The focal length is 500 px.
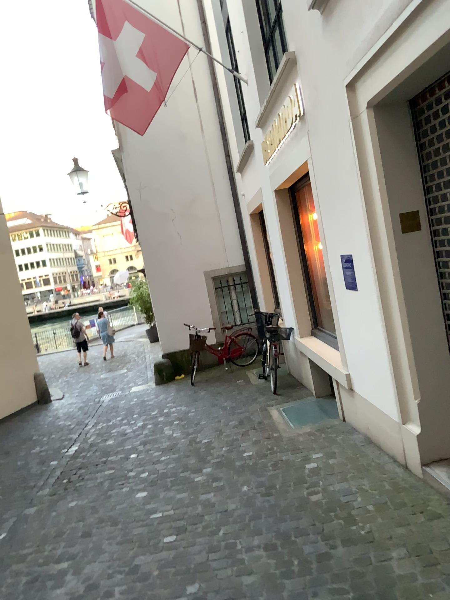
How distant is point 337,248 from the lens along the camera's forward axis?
161 inches

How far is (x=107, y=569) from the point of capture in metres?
3.01

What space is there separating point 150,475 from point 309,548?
7.22ft

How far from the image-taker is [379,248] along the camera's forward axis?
10.6 feet

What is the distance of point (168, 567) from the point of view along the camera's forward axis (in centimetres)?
287

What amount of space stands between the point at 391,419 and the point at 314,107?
2.41 meters

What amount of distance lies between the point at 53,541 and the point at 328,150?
3.48 m

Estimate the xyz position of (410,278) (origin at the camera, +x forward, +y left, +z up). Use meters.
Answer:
(3.11, -1.16, 0.09)

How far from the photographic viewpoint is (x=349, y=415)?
462 cm

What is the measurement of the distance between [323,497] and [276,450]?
1198mm

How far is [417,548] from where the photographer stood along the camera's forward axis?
247cm

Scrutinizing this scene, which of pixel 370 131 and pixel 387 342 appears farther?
pixel 387 342

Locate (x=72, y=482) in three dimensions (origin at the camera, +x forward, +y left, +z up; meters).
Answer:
(4.83, 1.46, -1.82)

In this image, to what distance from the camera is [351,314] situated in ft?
13.3

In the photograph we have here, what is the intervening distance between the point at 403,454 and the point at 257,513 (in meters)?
1.05

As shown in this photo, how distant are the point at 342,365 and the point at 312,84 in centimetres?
241

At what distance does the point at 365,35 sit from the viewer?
8.75ft

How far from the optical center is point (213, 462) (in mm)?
4551

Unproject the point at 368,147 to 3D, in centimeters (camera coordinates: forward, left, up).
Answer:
(310, -89, 90)
